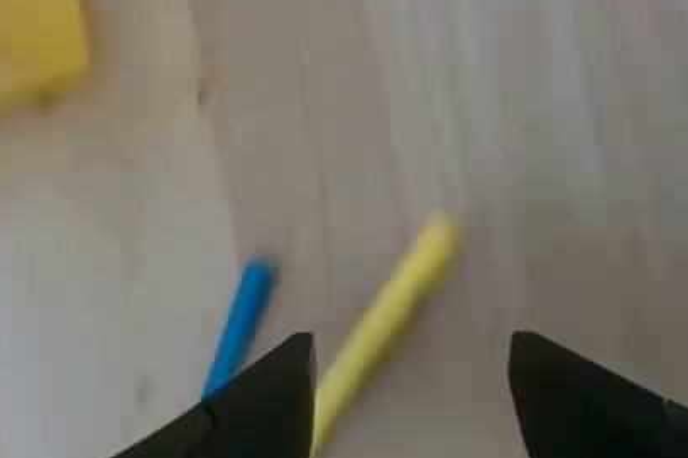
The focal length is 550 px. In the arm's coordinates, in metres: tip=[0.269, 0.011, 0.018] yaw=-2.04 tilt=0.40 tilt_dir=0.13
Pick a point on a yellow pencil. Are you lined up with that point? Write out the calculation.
Yellow pencil: at (421, 267)
Where the gripper would land: (436, 335)
Offset right in the picture ≈ -0.002 m
Offset up in the picture ≈ 0.018 m
Picture right, in the arm's axes = (cos(yaw), sin(yaw)) = (cos(-2.04), sin(-2.04)) = (-0.452, -0.892)
Picture up, in the arm's axes = (-sin(yaw), cos(yaw)) = (0.892, -0.452)
Move = offset right × picture right + offset up × picture up = -0.002 × (-0.452, -0.892) + 0.018 × (0.892, -0.452) = (0.017, -0.006) m
New position = tip + move = (0.269, 0.011) + (0.017, -0.006) = (0.286, 0.005) m
Distance to move = √(0.017² + (-0.006)²) = 0.018 m
Lined up (within 0.02 m)? 0.018 < 0.02, so yes
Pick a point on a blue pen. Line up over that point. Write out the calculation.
Blue pen: at (259, 271)
Where the gripper would land: (436, 335)
Offset right in the picture ≈ -0.047 m
Offset up in the picture ≈ 0.017 m
Picture right, in the arm's axes = (cos(yaw), sin(yaw)) = (cos(-2.04), sin(-2.04)) = (-0.452, -0.892)
Picture up, in the arm's axes = (-sin(yaw), cos(yaw)) = (0.892, -0.452)
Move = offset right × picture right + offset up × picture up = -0.047 × (-0.452, -0.892) + 0.017 × (0.892, -0.452) = (0.036, 0.034) m
New position = tip + move = (0.269, 0.011) + (0.036, 0.034) = (0.305, 0.045) m
Distance to move = √(0.036² + 0.034²) = 0.050 m
Lined up before moving (within 0.02 m)? 0.050 ≥ 0.02, so no
